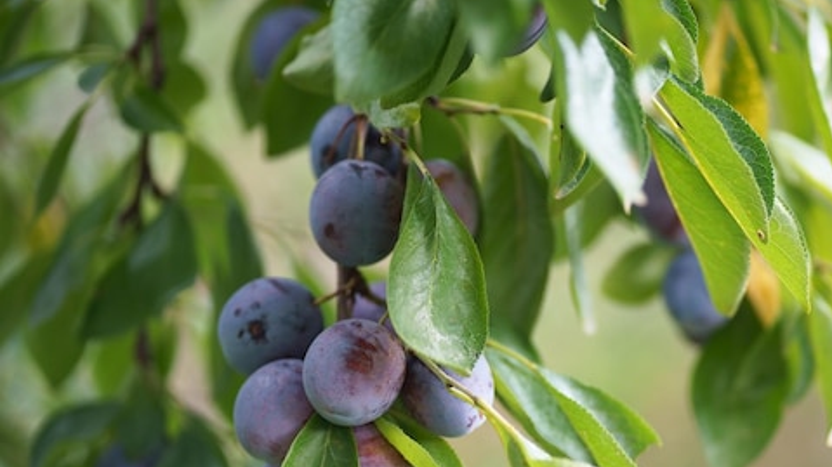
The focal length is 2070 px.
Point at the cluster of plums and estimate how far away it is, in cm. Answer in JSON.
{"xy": [349, 346], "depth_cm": 66.1}
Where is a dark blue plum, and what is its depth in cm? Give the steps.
Location: (353, 372)
Edge pixels: (325, 417), (382, 327)
Apparent size = sqrt((382 - 325)^2 + (417 - 327)^2) = 107 px
Real size: about 3.4 cm
Depth = focal length * real size / apparent size = 2070 * 3.4 / 107 = 65.8 cm
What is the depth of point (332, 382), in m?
0.655
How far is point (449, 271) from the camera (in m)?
0.644
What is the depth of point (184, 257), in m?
0.949
